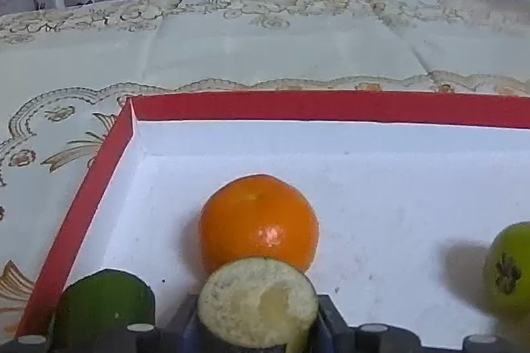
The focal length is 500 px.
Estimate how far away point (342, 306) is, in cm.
18.0
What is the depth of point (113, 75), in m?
0.350
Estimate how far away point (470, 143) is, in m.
0.251
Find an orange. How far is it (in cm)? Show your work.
Position in the image: (257, 215)
Opposite edges: (199, 223), (317, 222)
Size in the image = sqrt((317 - 199)^2 + (223 - 222)^2) = 118 px
Real size: about 4.3 cm
Distance from the camera = focal length * real size / size in the image = 500 * 4.3 / 118 = 18.2 cm
